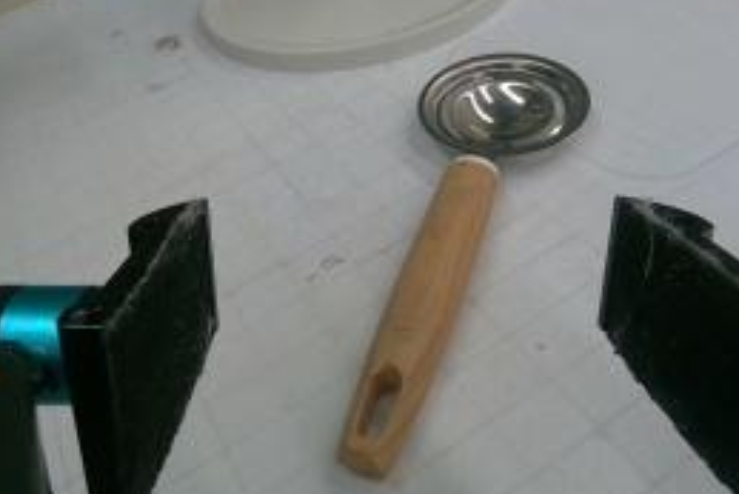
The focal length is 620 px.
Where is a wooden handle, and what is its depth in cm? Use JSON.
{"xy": [432, 284], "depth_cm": 19.8}
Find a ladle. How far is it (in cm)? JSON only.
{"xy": [503, 107], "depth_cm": 26.7}
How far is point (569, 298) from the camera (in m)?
0.205
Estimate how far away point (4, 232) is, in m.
0.291
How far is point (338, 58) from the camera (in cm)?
33.2
